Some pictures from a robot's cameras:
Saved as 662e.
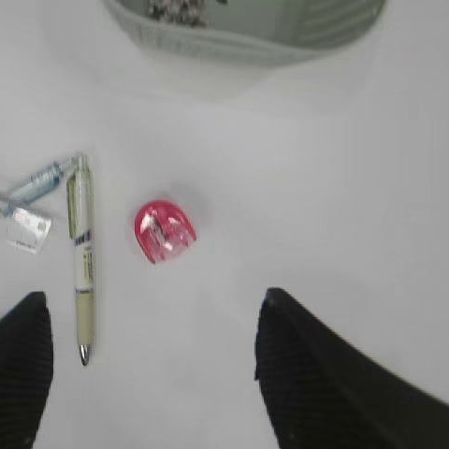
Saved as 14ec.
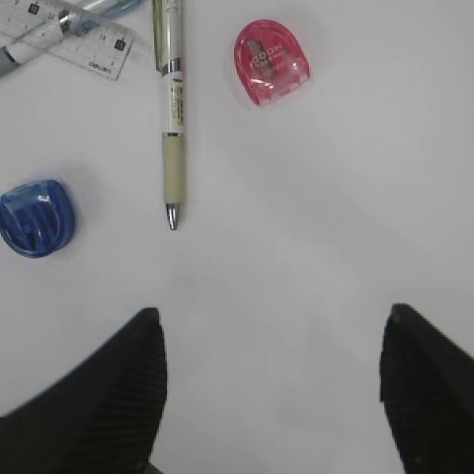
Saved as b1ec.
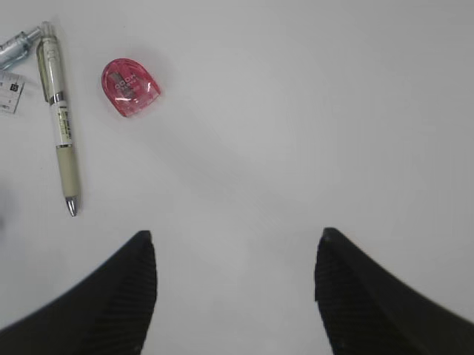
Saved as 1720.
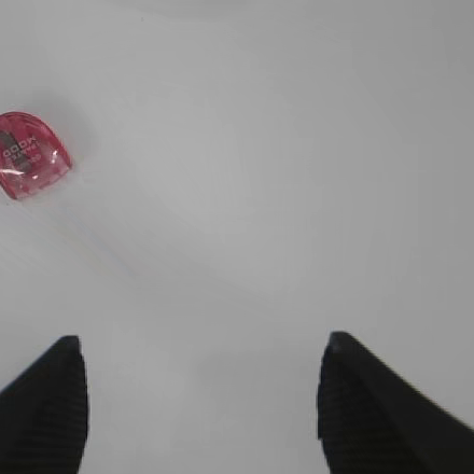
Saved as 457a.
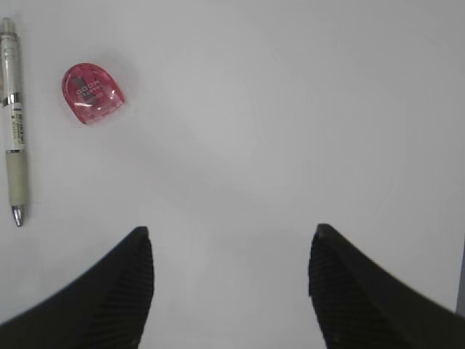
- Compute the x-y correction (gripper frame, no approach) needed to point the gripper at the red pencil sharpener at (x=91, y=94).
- left 0.099 m; up 0.008 m
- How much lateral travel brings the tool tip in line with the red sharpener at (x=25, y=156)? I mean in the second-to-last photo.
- left 0.087 m
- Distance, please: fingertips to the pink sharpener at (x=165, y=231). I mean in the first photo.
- 0.184 m
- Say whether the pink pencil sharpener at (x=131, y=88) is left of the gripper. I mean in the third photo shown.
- yep
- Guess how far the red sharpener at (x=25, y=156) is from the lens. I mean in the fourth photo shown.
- 0.271 m
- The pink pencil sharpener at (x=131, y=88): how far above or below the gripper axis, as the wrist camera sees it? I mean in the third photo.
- up 0.009 m
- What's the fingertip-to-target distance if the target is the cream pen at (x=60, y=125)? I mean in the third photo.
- 0.213 m
